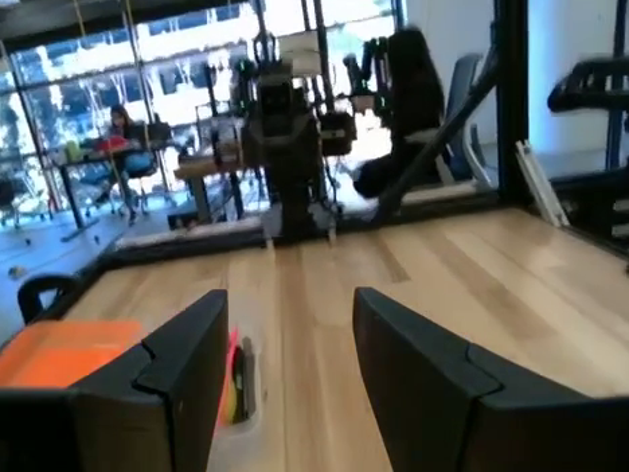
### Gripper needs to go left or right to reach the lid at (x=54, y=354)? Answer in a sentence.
Pretty sure it's left.

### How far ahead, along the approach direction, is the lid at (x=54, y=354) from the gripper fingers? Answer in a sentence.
That'd be 30 centimetres.

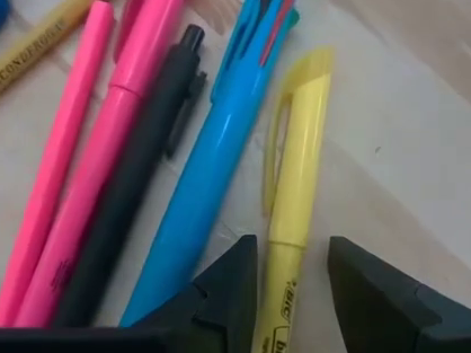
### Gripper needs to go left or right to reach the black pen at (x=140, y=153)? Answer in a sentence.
Pretty sure it's left.

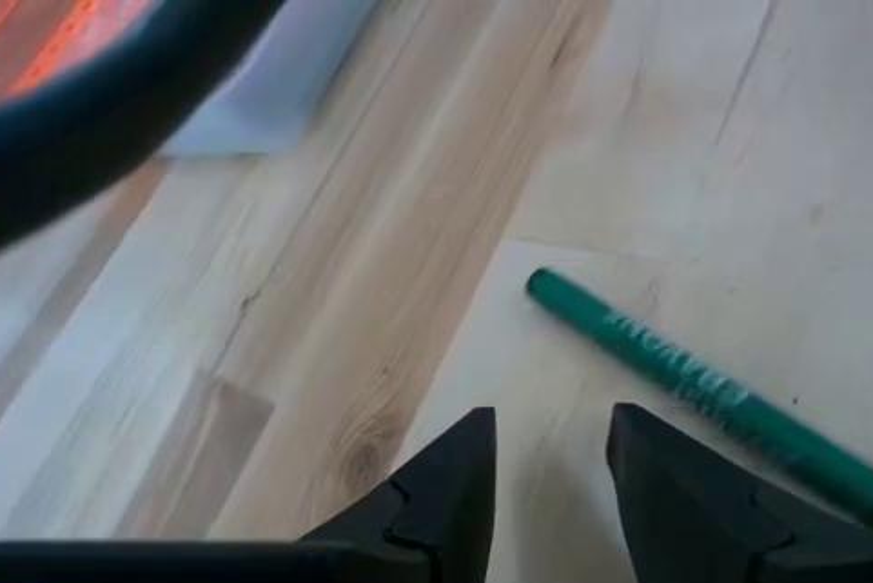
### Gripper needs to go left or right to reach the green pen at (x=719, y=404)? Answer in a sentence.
Pretty sure it's right.

